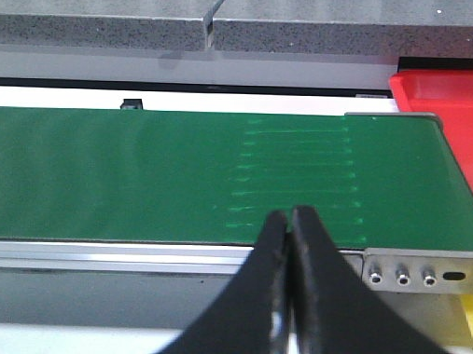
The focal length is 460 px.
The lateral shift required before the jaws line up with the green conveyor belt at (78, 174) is 0.14 m to the left.
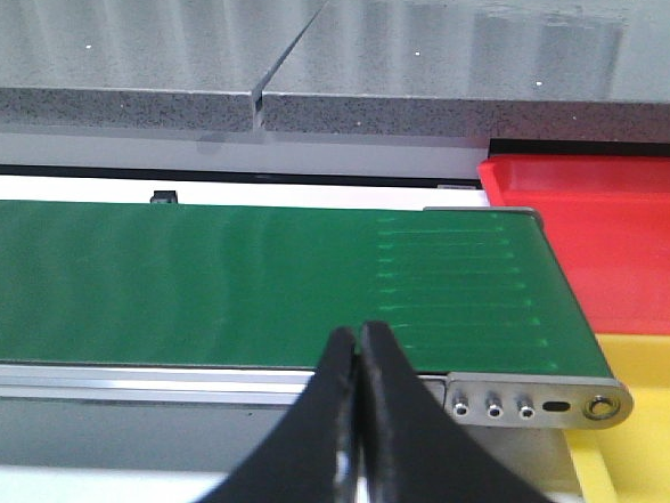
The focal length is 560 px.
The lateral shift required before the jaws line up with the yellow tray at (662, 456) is 0.15 m to the right.
